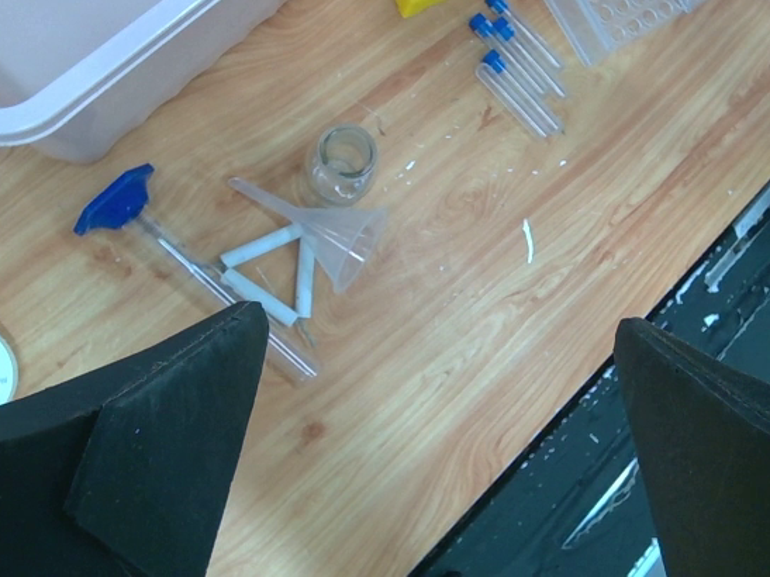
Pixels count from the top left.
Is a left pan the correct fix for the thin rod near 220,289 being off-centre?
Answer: yes
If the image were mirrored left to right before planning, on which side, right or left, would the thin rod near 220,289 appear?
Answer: right
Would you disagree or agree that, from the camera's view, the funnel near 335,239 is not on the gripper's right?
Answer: agree
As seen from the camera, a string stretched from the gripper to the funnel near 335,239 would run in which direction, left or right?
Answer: left
